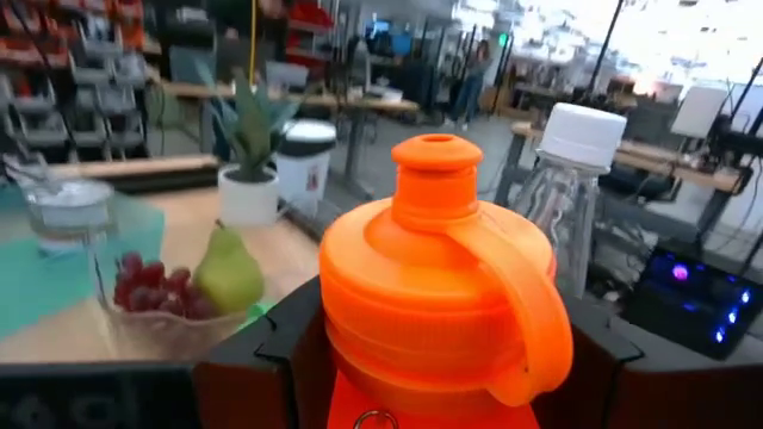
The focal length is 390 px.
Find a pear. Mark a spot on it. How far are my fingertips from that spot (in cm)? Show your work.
Where the fingertips would meet: pixel (421, 281), depth ~ 10.9 cm
Pear: pixel (229, 279), depth ~ 39.3 cm
Ahead = object depth - fingertip depth = 39.3 - 10.9 = 28.4 cm
Right of the fingertips ~ -16.8 cm
Down from the fingertips ~ 4.6 cm
Straight-line distance = sqrt(ahead**2 + right**2 + down**2) = sqrt(28.4**2 + (-16.8)**2 + 4.6**2) = 33.3 cm
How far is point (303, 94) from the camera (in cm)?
234.3
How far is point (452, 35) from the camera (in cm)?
488.6
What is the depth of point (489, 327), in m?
0.062
